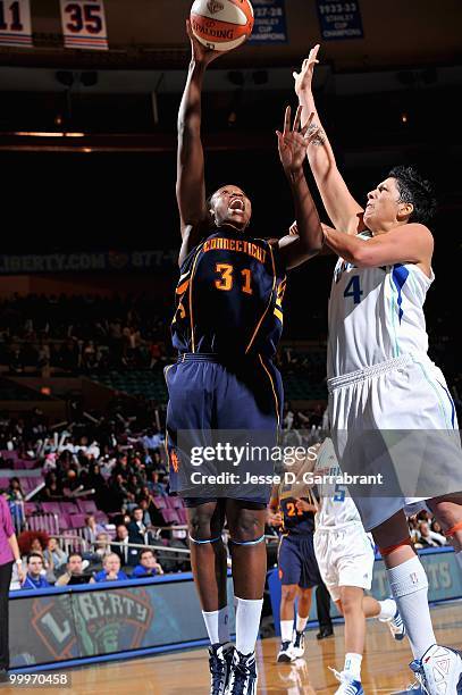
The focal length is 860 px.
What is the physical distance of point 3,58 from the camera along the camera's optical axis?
71.4ft

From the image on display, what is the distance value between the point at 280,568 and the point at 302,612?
0.51 metres

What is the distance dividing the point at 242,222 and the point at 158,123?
2024 cm

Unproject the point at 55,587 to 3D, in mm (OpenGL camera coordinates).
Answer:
(-1743, -2379, -8531)

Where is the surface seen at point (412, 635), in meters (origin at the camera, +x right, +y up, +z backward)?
(0.82, -1.30, -3.89)

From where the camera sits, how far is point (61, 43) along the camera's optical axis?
820 inches

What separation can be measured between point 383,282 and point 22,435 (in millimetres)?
14718

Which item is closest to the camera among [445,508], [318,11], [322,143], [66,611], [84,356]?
[445,508]

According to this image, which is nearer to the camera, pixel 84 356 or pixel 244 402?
pixel 244 402

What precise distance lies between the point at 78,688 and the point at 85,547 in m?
5.93

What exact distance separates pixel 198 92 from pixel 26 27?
606 inches

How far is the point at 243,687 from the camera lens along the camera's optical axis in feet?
12.8

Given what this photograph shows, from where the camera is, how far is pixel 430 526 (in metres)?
15.6

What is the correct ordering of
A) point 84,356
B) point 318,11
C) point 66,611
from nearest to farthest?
point 66,611, point 318,11, point 84,356

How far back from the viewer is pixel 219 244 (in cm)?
436

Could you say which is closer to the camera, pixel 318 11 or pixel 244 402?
pixel 244 402

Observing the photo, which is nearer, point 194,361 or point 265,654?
point 194,361

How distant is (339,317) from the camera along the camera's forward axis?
4449mm

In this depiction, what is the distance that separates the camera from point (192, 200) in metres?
4.46

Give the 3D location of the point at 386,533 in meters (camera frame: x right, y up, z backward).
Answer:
(0.73, -0.87, -4.04)

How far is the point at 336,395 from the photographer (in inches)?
173

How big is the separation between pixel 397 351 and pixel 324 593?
6891mm

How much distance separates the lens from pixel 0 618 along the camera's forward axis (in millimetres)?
7773
